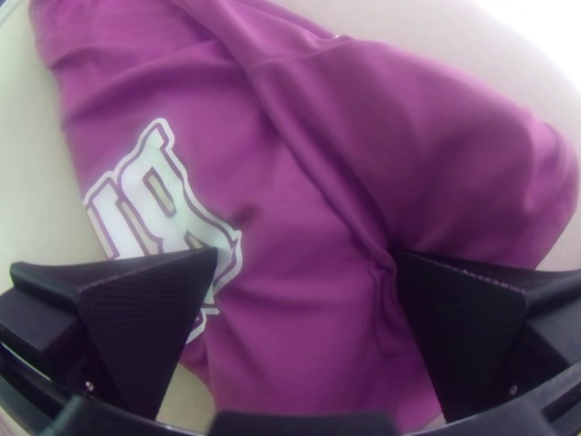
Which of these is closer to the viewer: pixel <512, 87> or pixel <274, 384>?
Looking at pixel <512, 87> and pixel <274, 384>, the camera sits closer to pixel <274, 384>.

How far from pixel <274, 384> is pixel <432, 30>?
As the crow flies, pixel <432, 30> to pixel <274, 384> is 21.5 cm.

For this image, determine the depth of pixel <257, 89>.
From the look of it, pixel <257, 89> is 10.2 cm from the camera.

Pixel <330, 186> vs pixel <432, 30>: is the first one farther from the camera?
no

